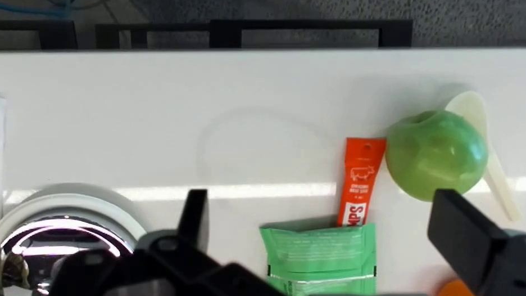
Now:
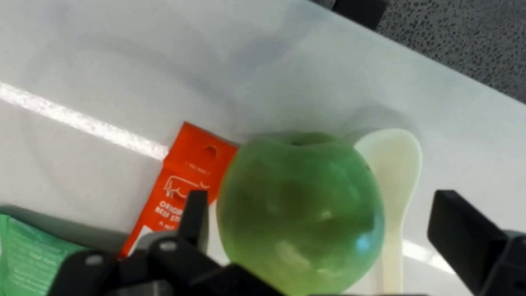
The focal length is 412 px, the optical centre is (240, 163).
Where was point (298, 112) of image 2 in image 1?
[405, 106]
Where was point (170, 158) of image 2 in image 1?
[347, 160]
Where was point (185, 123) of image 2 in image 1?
[347, 138]
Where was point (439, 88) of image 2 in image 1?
[477, 61]
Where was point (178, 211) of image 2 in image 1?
[363, 186]
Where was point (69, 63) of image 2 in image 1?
[279, 133]
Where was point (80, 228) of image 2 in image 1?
[307, 221]
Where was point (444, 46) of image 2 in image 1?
[445, 5]
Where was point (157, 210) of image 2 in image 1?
[350, 190]
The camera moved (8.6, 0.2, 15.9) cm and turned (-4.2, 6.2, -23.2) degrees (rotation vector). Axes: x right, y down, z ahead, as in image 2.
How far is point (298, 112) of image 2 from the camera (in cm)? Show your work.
In image 1: (405, 106)
Lens distortion: small
Corrected for the turn = (405, 106) rotated by (4.2, -6.2, 23.2) degrees = (372, 138)
Disparity in x = 372 - 298 = 74 px
Pixels from centre = 372 - 240 = 132 px
Depth = (focal length × move right - pixels from centre × move ahead) / disparity = (412 × 8.6 - 132 × 15.9) / 74 = (3543.2 - 2098.8) / 74 = 1444.4 / 74 = 19.5 cm
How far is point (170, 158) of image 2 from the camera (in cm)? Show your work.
In image 1: (347, 160)
Lens distortion: small
Corrected for the turn = (347, 160) rotated by (4.2, -6.2, 23.2) degrees = (300, 164)
Disparity in x = 300 - 170 = 130 px
Pixels from centre = 300 - 240 = 60 px
Depth = (focal length × move right - pixels from centre × move ahead) / disparity = (412 × 8.6 - 60 × 15.9) / 130 = (3543.2 - 954) / 130 = 2589.2 / 130 = 19.9 cm
